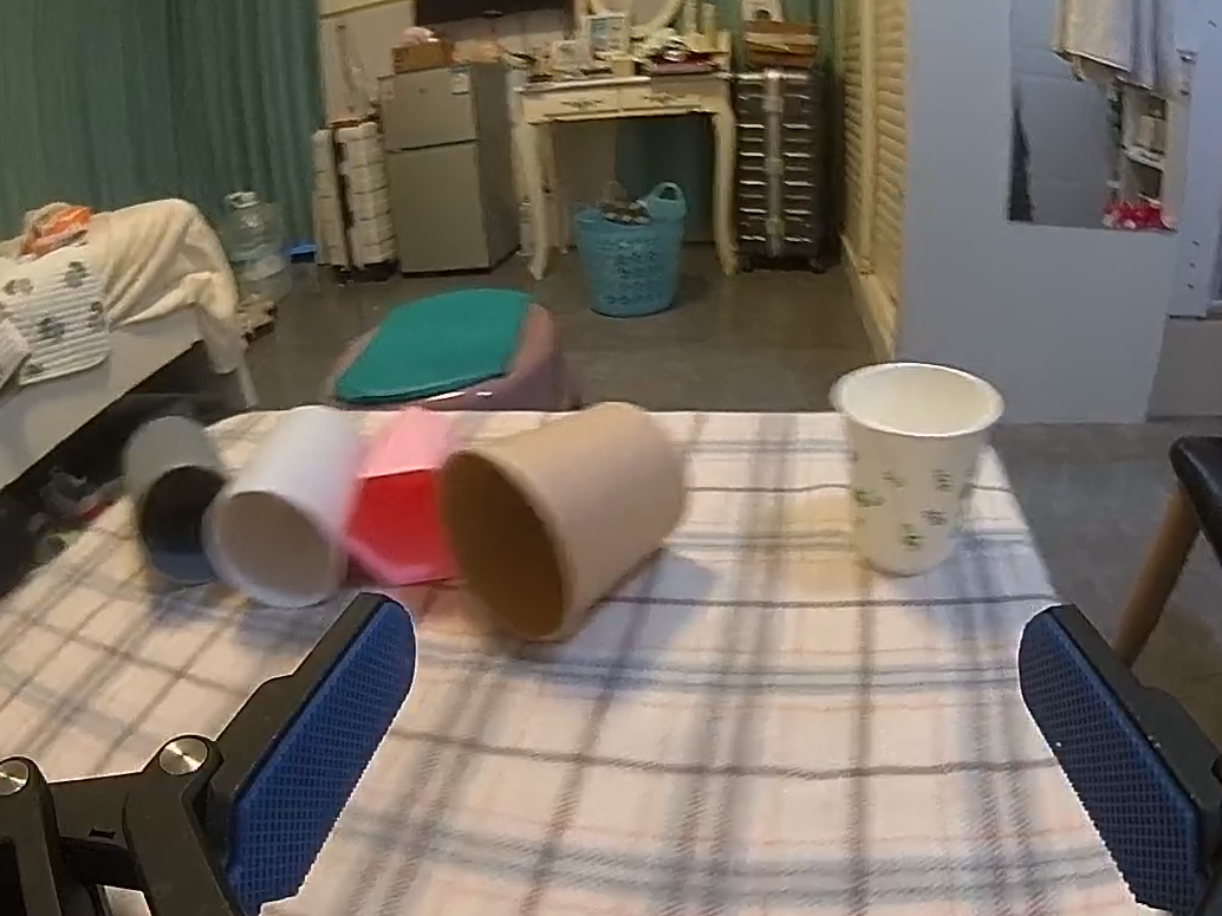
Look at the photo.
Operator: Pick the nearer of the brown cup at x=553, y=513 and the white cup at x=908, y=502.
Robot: brown cup
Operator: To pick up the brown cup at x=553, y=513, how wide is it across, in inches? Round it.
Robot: 3
